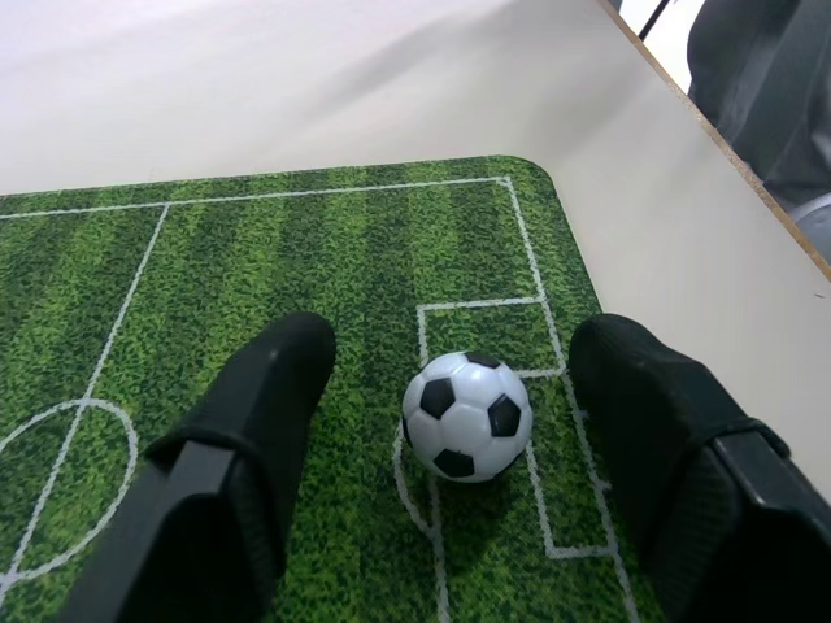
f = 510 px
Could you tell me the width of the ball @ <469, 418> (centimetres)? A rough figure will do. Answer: 2 centimetres
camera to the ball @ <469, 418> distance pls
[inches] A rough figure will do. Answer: 3 inches
